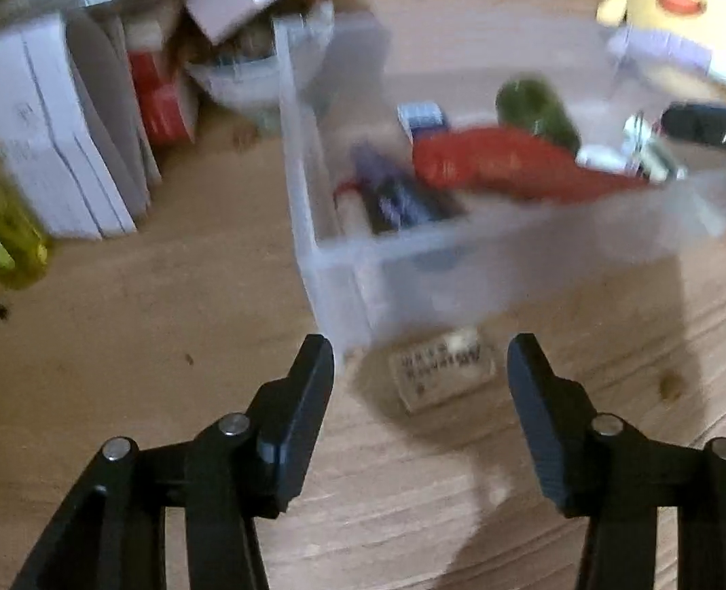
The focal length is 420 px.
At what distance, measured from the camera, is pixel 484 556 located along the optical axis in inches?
5.14

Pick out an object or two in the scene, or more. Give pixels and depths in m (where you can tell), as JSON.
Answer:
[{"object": "red envelope", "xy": [511, 170], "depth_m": 0.162}, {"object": "clear plastic bin", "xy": [354, 276]}, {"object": "green bottle", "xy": [534, 109], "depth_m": 0.201}, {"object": "small labelled block", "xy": [439, 368], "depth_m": 0.173}, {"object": "yellow chick plush", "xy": [701, 4], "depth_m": 0.184}]

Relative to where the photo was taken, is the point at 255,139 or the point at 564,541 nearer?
the point at 564,541

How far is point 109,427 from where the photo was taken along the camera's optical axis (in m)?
0.161

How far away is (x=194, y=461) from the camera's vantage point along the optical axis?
0.071m

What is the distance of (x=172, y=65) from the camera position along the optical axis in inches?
8.23

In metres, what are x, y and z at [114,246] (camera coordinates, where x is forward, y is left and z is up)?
(0.215, 0.148, 0.023)

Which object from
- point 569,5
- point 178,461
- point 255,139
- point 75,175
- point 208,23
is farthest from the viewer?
point 569,5

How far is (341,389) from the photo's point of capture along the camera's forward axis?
17.1cm

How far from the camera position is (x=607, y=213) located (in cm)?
12.7

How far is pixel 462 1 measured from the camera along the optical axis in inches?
11.32

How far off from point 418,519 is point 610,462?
0.097 m

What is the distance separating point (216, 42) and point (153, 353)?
0.184 metres

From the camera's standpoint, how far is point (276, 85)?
8.81 inches

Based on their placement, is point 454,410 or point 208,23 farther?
point 208,23

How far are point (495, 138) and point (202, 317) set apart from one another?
0.167m

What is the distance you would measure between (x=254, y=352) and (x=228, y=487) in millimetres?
117

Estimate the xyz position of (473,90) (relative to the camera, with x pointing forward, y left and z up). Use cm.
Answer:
(24.5, -7.1, 13.5)
